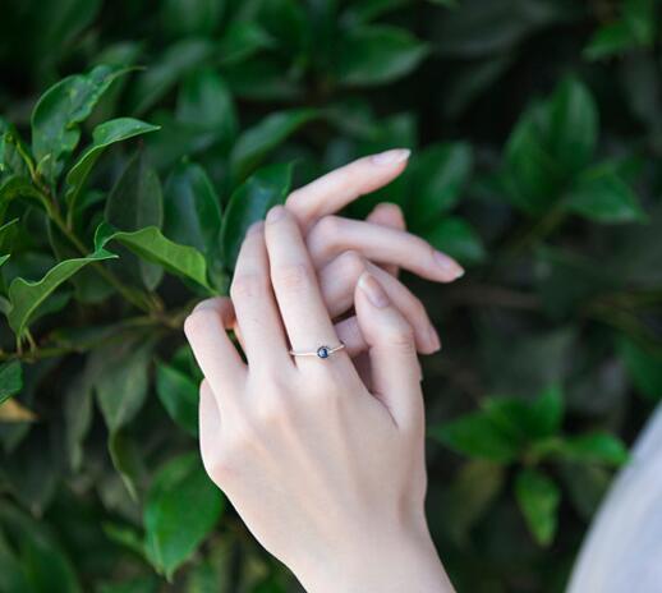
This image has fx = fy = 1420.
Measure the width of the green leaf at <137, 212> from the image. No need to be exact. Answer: ~0.02m
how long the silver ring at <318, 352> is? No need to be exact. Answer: ~0.02m
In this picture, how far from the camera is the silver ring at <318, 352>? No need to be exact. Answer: ~0.48m
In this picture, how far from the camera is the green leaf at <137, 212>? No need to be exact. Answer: ~0.54m
